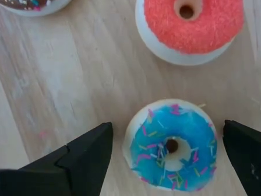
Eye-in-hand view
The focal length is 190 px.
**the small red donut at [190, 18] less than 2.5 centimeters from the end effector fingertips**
No

